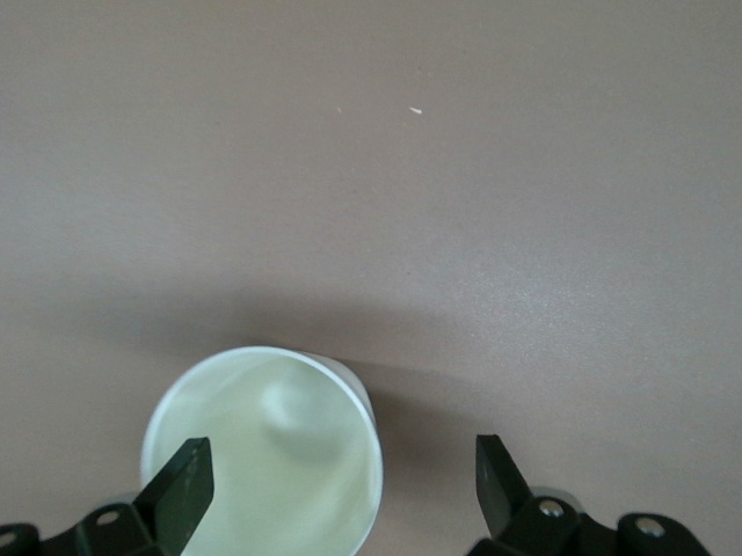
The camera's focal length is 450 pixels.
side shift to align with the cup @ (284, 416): 1.3 in left.
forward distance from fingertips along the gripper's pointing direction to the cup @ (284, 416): 2.1 in.
